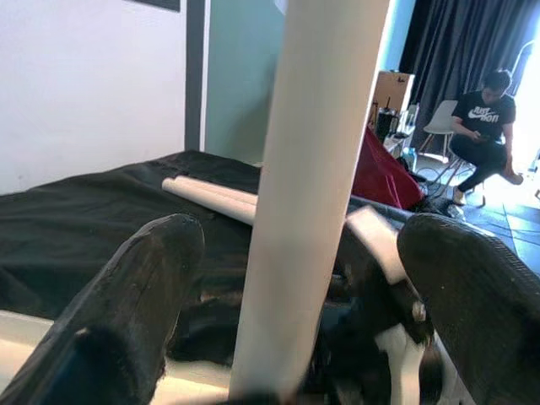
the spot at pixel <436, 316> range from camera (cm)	8.2
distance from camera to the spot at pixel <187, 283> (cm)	8.8
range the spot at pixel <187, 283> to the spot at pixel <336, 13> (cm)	7.7
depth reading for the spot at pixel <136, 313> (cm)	6.3
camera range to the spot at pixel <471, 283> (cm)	7.1
